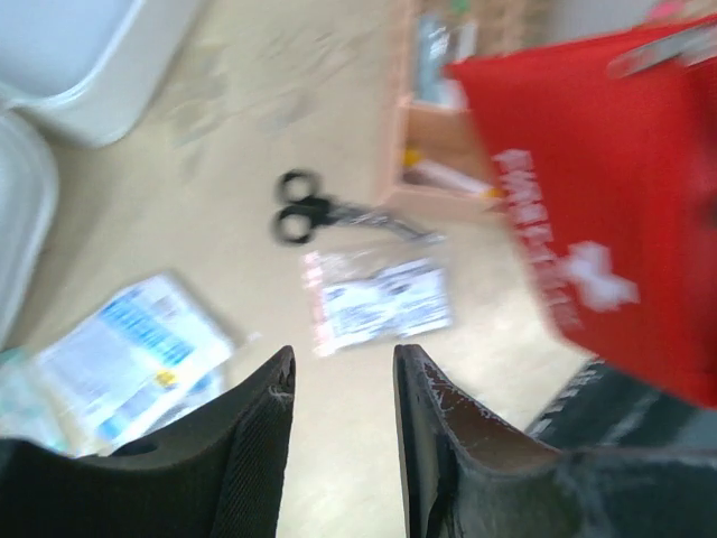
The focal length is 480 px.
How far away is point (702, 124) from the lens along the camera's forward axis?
152 mm

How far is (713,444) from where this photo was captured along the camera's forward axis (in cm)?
45.1

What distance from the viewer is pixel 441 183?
41.2 centimetres

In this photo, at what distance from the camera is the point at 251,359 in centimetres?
40.1

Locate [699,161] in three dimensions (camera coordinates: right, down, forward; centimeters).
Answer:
(11.9, -3.7, 16.1)

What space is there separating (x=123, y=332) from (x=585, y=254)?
0.324 m

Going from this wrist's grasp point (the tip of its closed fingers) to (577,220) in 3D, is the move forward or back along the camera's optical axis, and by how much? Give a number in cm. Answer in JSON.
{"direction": "forward", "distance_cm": 5.7}

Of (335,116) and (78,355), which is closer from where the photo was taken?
(78,355)

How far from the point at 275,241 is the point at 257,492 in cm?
32.9

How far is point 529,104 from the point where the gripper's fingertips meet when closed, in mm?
124

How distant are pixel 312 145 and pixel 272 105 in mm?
47

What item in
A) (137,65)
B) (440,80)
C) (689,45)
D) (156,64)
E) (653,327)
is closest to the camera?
(689,45)

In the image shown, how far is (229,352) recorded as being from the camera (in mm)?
372

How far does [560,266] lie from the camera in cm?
23.3

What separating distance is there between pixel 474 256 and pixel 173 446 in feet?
1.276

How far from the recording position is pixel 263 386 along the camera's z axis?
0.107m

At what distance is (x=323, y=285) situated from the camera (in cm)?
41.2

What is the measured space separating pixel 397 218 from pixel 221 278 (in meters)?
0.158

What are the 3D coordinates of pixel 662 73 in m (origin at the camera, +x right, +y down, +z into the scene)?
(0.096, -0.062, 0.147)

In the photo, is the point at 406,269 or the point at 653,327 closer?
the point at 653,327

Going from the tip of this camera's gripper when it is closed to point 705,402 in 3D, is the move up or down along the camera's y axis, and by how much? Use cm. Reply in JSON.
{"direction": "down", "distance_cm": 3.5}

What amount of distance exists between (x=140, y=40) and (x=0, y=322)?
0.219 metres

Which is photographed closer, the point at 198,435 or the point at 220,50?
the point at 198,435

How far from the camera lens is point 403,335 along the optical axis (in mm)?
415

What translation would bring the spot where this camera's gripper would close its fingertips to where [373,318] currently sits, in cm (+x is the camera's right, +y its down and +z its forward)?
(1.5, 1.6, 26.3)

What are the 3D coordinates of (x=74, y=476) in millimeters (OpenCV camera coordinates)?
(-24, 18, 42)

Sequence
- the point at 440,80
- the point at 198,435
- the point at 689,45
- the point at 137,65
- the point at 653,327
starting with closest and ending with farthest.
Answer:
the point at 198,435 → the point at 689,45 → the point at 653,327 → the point at 137,65 → the point at 440,80
